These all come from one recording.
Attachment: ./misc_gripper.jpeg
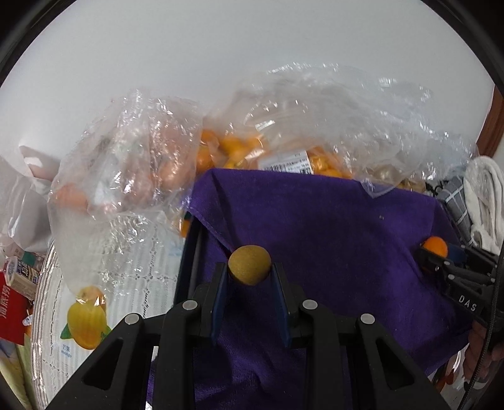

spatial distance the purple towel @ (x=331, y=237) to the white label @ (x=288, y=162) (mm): 89
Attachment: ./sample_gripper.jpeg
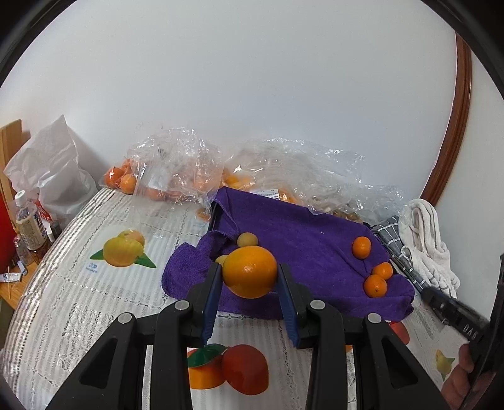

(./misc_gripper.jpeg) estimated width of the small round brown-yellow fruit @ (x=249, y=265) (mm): 26
